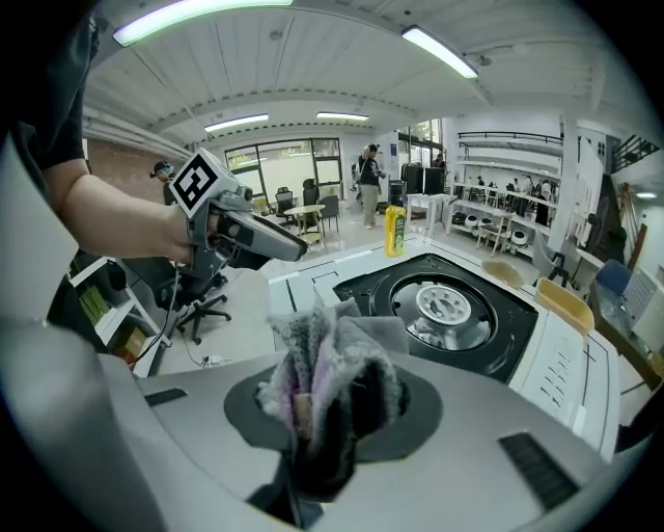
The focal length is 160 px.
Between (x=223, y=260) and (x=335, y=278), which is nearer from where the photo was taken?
(x=223, y=260)

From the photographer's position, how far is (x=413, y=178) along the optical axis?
7.584 ft

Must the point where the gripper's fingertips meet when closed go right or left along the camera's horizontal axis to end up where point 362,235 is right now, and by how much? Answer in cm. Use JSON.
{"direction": "right", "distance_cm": 56.3}

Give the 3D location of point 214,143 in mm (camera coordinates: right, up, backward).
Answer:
(-3323, 3442, -2949)

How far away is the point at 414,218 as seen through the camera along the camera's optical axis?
3838mm

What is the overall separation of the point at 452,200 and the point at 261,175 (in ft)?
16.343

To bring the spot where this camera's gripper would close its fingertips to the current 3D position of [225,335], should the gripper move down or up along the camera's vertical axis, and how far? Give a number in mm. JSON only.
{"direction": "down", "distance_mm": 554}

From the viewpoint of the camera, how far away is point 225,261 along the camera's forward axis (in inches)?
7.52

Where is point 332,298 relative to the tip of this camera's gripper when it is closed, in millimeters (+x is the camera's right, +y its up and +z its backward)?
(0, -10, -228)

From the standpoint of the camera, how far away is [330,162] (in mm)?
4693

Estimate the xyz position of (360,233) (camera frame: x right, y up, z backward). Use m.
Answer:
(0.532, 0.777, -3.281)

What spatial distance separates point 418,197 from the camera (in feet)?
7.921

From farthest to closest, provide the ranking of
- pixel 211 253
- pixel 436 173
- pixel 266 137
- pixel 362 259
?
pixel 266 137 → pixel 436 173 → pixel 362 259 → pixel 211 253

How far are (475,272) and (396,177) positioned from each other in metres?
6.541

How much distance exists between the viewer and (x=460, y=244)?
7.691 ft

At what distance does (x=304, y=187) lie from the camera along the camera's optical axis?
2.480 meters

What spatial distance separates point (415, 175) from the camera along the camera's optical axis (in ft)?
7.516

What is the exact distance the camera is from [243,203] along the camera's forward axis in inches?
7.42

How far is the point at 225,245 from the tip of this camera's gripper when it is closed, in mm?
183

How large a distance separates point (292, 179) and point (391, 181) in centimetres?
353.9

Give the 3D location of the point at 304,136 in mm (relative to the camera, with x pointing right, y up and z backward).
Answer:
(-961, 4102, -3941)

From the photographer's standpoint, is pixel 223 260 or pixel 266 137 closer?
pixel 223 260

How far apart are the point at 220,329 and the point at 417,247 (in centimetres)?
173.0

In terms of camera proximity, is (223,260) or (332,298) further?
(332,298)

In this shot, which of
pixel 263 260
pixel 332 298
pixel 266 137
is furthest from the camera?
pixel 266 137

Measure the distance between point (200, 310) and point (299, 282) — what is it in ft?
5.211

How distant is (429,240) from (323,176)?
208.59 inches
